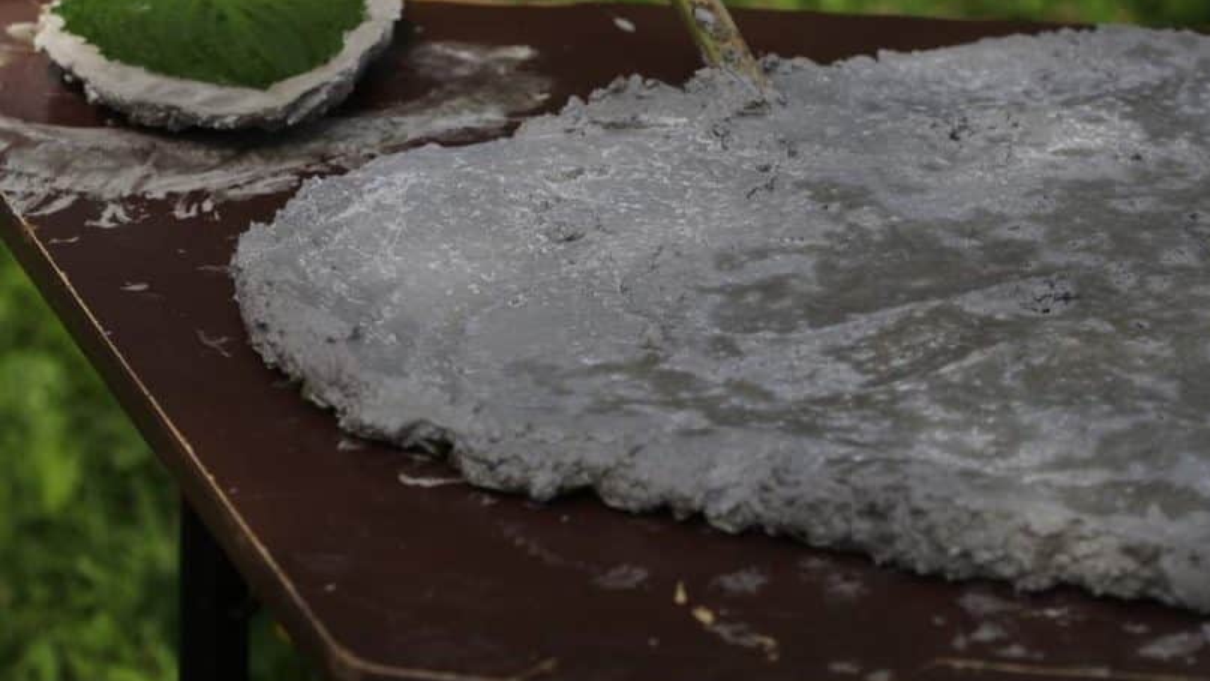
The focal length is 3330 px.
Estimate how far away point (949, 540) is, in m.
1.229
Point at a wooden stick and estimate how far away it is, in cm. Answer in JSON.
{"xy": [706, 17], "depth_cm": 158.5}
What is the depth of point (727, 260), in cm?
137.8
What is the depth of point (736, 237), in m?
1.392
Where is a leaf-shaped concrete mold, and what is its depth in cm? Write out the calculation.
Position in the image: (222, 29)
Edge pixels: (39, 48), (398, 14)
Apparent size = √((398 − 39)² + (48 − 14)²) = 361 px
Real size ≈ 16.9 cm
Distance = focal length × real size ÷ apparent size = 3330 × 16.9 ÷ 361 = 155.9 cm
